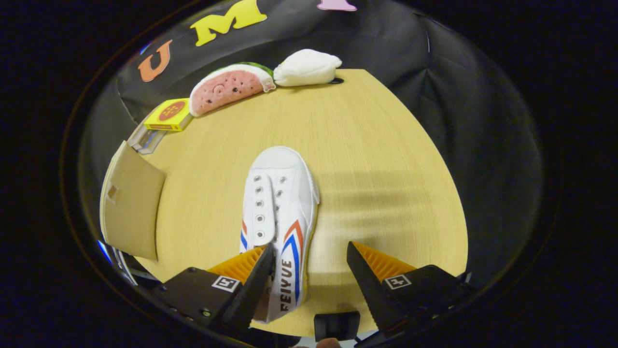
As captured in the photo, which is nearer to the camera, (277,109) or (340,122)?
(340,122)

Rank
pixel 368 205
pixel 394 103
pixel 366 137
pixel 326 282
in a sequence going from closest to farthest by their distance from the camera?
pixel 326 282 < pixel 368 205 < pixel 366 137 < pixel 394 103

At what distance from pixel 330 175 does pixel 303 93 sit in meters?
0.297

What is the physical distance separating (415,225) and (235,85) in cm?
52.8

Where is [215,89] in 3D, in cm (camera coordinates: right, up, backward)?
(-28.3, 28.9, -30.6)

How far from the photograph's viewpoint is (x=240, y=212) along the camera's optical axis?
19.3cm

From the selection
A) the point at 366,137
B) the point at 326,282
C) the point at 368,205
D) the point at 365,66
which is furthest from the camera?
the point at 365,66

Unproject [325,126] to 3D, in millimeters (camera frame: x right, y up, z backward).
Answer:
(21, 107, -271)

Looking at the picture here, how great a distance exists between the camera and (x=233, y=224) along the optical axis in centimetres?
18.4

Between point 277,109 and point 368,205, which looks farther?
point 277,109

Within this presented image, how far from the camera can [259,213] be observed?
14.5 cm

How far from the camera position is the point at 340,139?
0.248 meters

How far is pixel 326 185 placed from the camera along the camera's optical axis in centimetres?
20.2

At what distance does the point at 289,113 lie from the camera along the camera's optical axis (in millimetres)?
310

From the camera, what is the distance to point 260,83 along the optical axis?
0.345 meters

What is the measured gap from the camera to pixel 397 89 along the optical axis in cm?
57.5

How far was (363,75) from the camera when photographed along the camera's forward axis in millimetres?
418

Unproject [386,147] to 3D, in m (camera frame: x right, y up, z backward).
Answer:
(0.119, 0.056, -0.228)

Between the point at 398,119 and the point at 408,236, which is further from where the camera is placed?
the point at 398,119

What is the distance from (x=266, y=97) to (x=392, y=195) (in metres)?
0.412

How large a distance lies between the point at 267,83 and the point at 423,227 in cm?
50.6

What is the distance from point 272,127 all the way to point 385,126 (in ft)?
0.725

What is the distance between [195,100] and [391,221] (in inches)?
22.85
